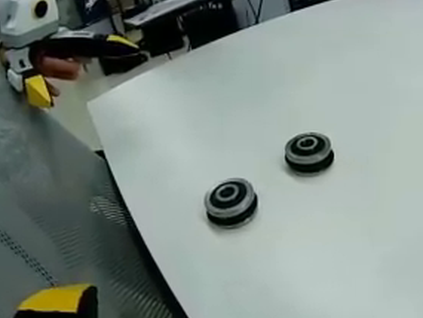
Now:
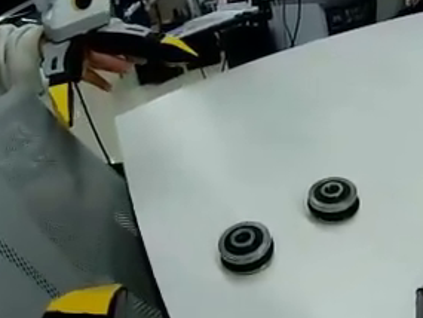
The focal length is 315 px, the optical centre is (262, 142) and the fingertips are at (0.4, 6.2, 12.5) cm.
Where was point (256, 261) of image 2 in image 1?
[241, 214]
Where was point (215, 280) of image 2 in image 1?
[204, 234]
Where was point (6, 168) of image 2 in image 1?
out of view
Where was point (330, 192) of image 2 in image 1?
[305, 146]
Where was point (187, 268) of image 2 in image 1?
[176, 228]
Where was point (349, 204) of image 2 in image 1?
[324, 155]
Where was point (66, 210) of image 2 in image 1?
[47, 194]
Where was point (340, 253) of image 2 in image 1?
[320, 204]
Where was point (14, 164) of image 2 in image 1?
out of view
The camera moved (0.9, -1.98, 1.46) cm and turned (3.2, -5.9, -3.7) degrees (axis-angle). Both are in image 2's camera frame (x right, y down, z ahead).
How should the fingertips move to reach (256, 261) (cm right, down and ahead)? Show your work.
Same point in image 1: (241, 214)
Lens distortion: too large to triangulate
Depth by eye ≈ 21.6 cm
Right of the camera ≈ -0.5 cm
Down from the camera ≈ 8.6 cm
From the fingertips = (right, down, depth) − fingertips = (-0.5, 8.6, 21.6) − (0.4, 6.2, 12.5) = (-0.9, 2.4, 9.1) cm
Would closing now pinch that exact spot? no
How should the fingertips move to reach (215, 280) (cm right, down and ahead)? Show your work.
Same point in image 1: (204, 234)
Lens distortion: too large to triangulate
Depth by eye ≈ 22.4 cm
Right of the camera ≈ -3.6 cm
Down from the camera ≈ 10.6 cm
From the fingertips = (right, down, depth) − fingertips = (-3.6, 10.6, 22.4) − (0.4, 6.2, 12.5) = (-4.0, 4.4, 9.9) cm
Would closing now pinch that exact spot? no
